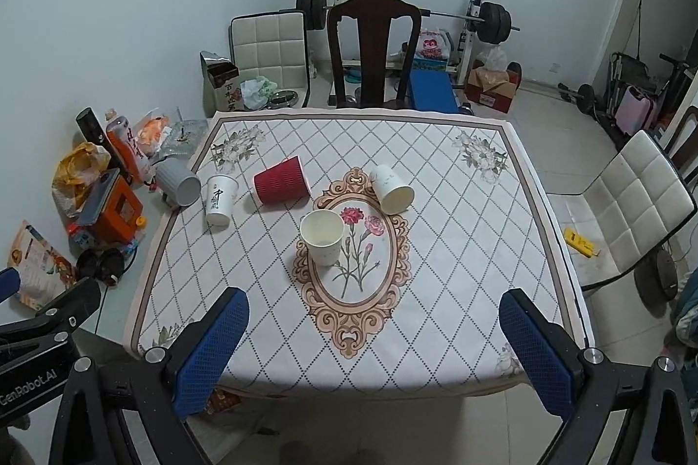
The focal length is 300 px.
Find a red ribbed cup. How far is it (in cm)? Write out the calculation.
Pixel: (283, 181)
Edges: (274, 165), (287, 202)
Apparent span = √((287 - 274)² + (202 - 165)²) = 39 px
Real span ≈ 8.1 cm
Depth = focal length × real span / apparent span = 300 × 8.1 / 39 = 62.3 cm
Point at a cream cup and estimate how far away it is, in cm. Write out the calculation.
Pixel: (320, 237)
Edges: (300, 234), (341, 241)
Apparent span = √((341 - 300)² + (241 - 234)²) = 42 px
Real span ≈ 6.9 cm
Depth = focal length × real span / apparent span = 300 × 6.9 / 42 = 49.3 cm
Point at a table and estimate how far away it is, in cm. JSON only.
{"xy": [454, 263], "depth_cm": 55.6}
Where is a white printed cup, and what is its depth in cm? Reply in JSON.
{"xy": [220, 200], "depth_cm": 55.6}
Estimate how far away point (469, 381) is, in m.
0.422
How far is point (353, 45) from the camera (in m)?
2.257
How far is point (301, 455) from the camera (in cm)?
79.6
